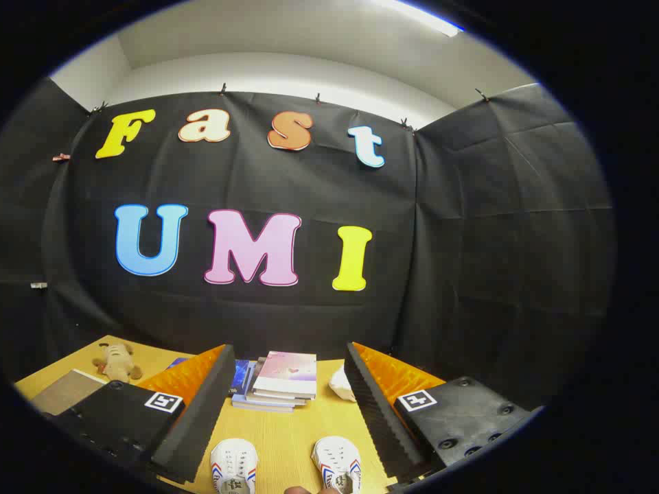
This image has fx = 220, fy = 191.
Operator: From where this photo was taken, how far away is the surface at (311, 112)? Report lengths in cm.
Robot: 96 centimetres.
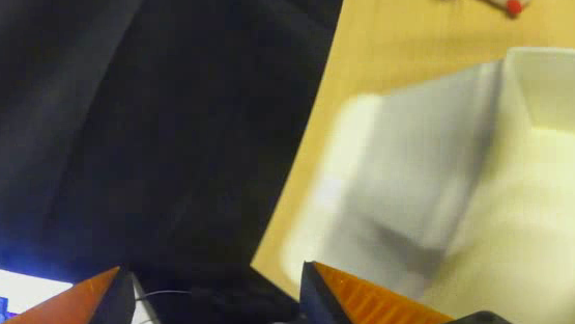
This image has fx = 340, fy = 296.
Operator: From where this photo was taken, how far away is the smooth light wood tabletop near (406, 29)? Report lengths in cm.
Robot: 44 centimetres.
